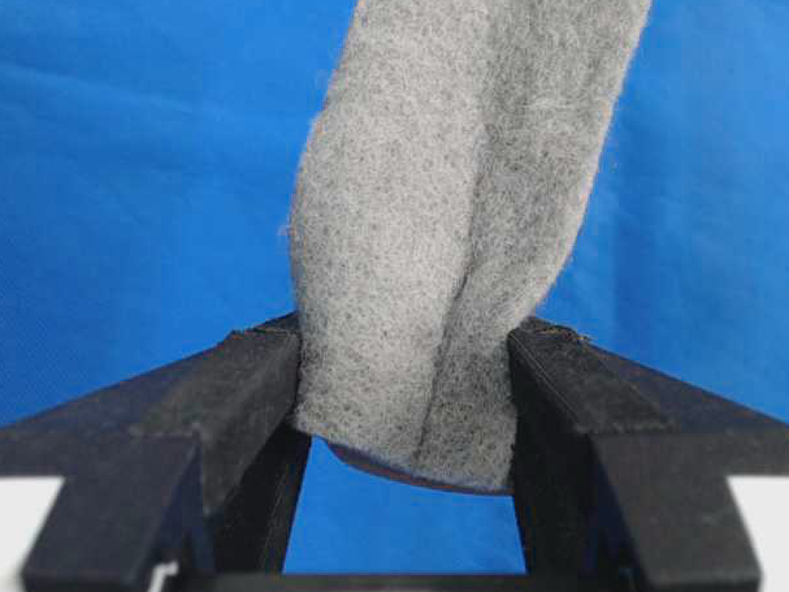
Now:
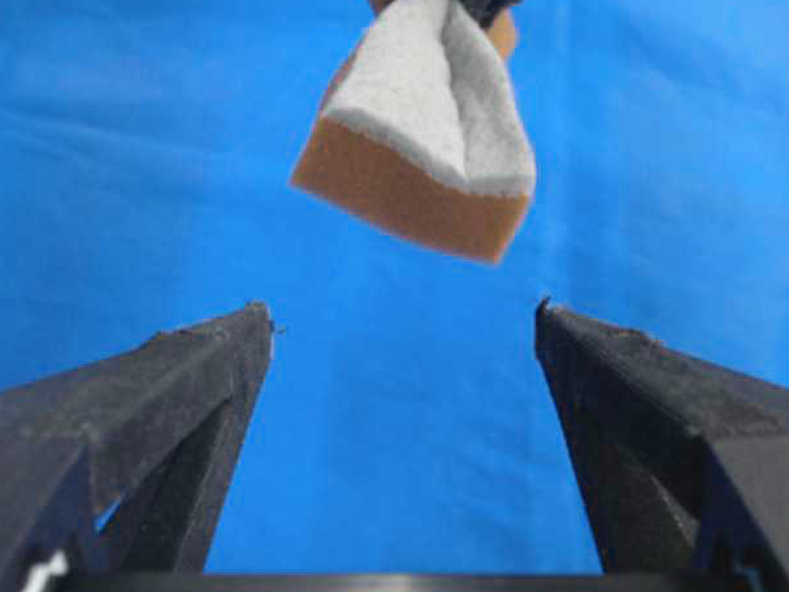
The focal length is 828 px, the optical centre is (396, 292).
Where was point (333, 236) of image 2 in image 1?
hidden
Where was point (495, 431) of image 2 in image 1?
hidden
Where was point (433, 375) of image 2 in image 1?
hidden
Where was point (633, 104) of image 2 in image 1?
[716, 28]
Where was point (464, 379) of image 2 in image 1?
hidden
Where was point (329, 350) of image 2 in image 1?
hidden
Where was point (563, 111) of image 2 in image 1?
hidden
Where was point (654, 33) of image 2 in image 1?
out of view
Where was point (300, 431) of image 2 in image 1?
hidden
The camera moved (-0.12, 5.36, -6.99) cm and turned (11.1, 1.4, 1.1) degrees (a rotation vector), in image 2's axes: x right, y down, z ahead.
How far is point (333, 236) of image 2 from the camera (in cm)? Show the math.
Match in image 1: hidden, so can't triangulate
Depth ≈ 36.0 cm
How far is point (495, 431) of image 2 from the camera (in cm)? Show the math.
Match in image 1: hidden, so can't triangulate
Depth ≈ 32.9 cm
